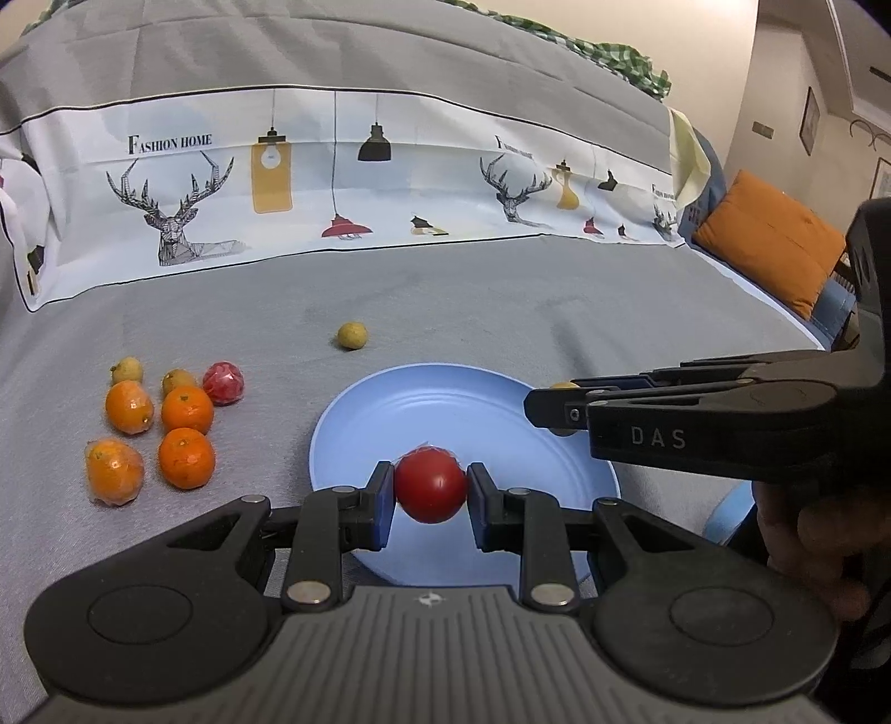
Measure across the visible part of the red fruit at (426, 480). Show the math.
Physical size ≈ 2.7 cm
Opposite edges: (410, 451), (448, 518)
Size in pixels = √((448 - 410)² + (518 - 451)²) = 77 px
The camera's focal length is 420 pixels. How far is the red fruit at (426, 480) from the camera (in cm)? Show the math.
Distance from the camera = focal length · physical size / size in pixels = 420 · 2.7 / 77 = 14.7 cm
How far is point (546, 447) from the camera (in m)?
0.301
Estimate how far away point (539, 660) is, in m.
0.046
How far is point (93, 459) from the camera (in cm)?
17.1
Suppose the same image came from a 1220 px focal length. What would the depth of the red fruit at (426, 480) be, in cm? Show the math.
Distance from the camera = focal length · physical size / size in pixels = 1220 · 2.7 / 77 = 42.8 cm
